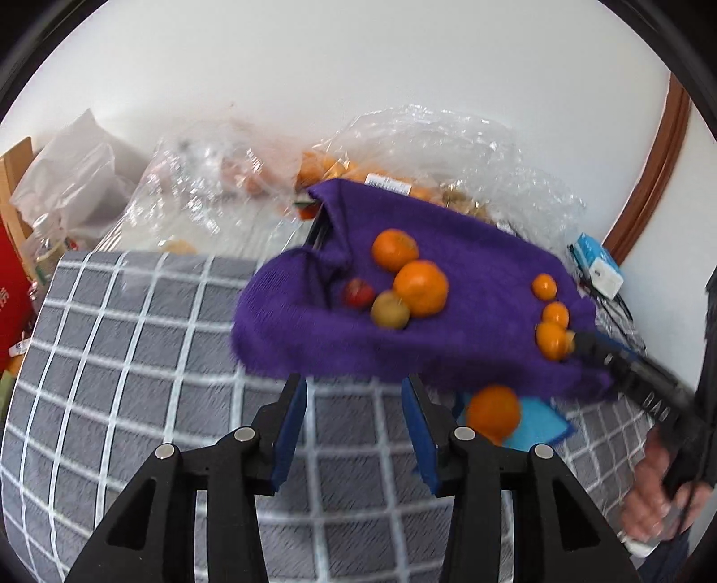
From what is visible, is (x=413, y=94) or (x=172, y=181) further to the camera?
(x=413, y=94)

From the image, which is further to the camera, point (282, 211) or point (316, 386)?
point (282, 211)

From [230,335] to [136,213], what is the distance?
0.505 feet

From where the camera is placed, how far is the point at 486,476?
0.177ft

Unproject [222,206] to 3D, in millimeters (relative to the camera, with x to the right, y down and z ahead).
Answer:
(-121, -96, 219)

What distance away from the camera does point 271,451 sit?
6.9cm

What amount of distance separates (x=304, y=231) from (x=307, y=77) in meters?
0.28

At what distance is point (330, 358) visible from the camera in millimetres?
159

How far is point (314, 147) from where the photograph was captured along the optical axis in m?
0.32

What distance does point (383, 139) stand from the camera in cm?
31.3

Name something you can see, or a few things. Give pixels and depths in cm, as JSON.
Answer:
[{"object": "small green-brown fruit", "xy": [390, 311], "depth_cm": 18.3}, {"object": "orange", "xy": [421, 288], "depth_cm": 19.0}, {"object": "grey checked bedspread", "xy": [135, 359], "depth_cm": 13.8}]

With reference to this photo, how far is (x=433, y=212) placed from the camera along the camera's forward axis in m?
0.30

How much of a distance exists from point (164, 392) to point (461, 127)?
401mm

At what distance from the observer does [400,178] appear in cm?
32.6

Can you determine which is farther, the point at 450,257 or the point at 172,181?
the point at 450,257

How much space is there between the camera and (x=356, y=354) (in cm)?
15.9

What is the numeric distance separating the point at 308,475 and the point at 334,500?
0.02 metres

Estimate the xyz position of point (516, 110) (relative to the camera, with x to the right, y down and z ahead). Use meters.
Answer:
(0.269, -0.334, 0.305)
